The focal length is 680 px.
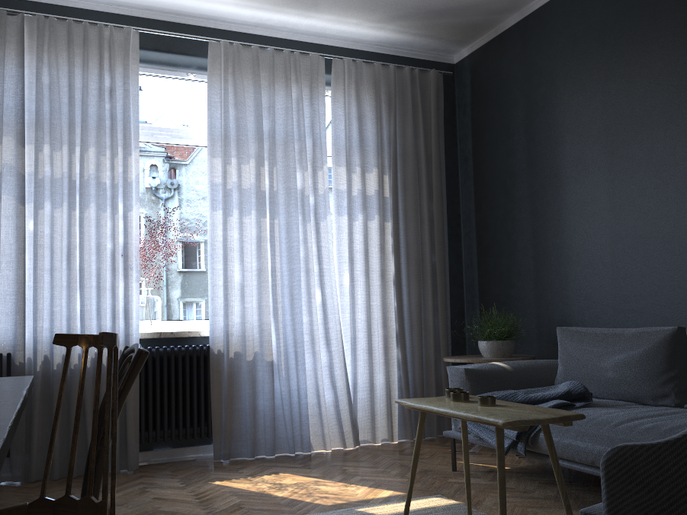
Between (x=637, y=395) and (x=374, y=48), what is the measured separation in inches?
128

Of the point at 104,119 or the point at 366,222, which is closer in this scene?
the point at 104,119

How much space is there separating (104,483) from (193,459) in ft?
11.8

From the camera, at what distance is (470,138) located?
5322 millimetres

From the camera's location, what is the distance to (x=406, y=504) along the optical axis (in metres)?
2.60

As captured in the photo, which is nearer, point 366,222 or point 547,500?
point 547,500

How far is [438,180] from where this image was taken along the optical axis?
5.13m

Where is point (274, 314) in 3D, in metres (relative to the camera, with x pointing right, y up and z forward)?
(-0.46, -0.38, 4.50)

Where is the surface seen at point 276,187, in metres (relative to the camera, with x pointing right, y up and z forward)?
(-0.46, 0.47, 4.61)

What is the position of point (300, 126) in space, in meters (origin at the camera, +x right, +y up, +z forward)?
(-0.30, 0.91, 4.72)

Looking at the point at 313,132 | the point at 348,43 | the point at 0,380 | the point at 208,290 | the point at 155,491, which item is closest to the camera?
the point at 0,380

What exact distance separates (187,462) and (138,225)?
1.54 meters

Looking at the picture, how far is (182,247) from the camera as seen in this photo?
4.75m

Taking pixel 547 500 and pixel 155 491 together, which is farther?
pixel 155 491

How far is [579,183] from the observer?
13.8 feet

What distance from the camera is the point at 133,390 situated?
4.12m

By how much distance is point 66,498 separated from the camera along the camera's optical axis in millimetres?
1177

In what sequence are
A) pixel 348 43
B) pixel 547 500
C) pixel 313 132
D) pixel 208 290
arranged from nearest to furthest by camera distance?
pixel 547 500
pixel 208 290
pixel 313 132
pixel 348 43

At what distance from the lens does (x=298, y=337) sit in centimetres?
454

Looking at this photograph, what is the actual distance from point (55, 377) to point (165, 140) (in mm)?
1772

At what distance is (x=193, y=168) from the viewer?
484 cm

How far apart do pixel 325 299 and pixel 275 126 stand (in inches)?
48.9

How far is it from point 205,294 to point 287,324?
0.66 meters
